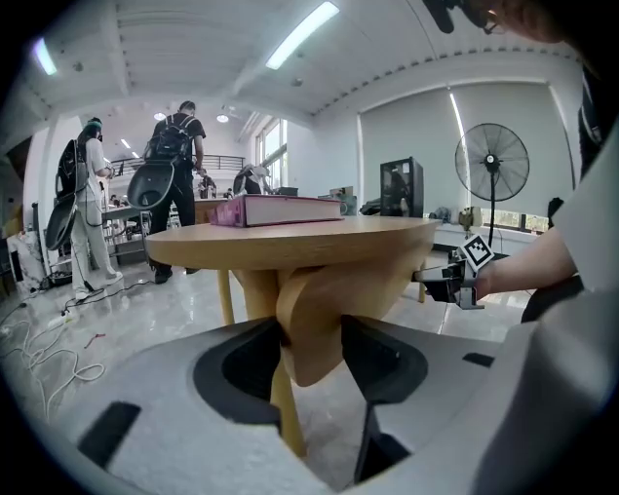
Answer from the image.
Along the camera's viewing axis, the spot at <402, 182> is 4 feet out.
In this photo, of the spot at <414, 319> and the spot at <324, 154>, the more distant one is the spot at <324, 154>.
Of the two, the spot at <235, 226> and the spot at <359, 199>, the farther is the spot at <359, 199>.
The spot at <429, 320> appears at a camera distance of 2 feet.
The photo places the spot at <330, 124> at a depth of 9 feet.
